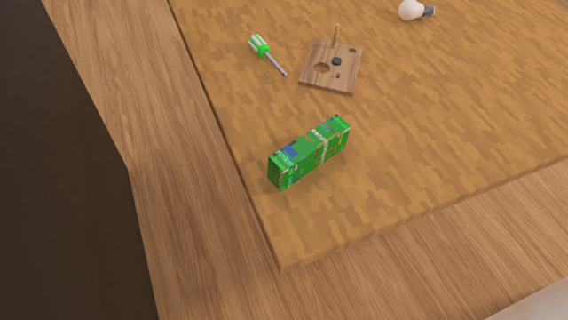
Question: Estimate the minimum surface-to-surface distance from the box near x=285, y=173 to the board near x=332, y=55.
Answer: Roughly 10 centimeters

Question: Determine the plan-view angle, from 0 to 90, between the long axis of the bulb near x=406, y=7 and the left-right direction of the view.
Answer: Roughly 2 degrees

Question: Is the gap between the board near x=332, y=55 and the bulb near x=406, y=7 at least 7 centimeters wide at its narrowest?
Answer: Yes

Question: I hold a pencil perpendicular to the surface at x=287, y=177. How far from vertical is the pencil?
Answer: Roughly 90 degrees

